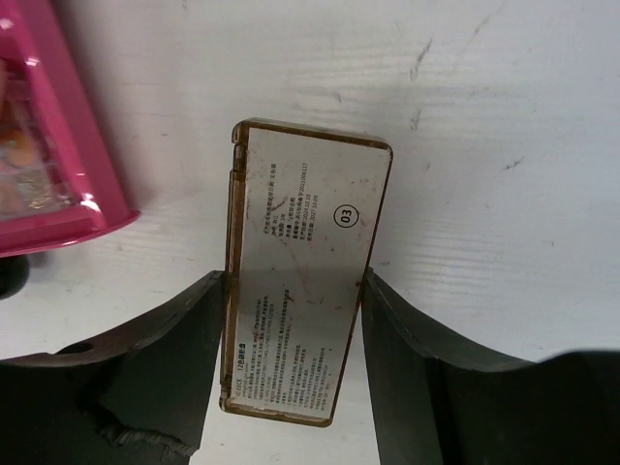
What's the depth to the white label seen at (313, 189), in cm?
That's 12.5 cm.
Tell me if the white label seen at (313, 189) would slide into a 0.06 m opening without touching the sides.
Yes.
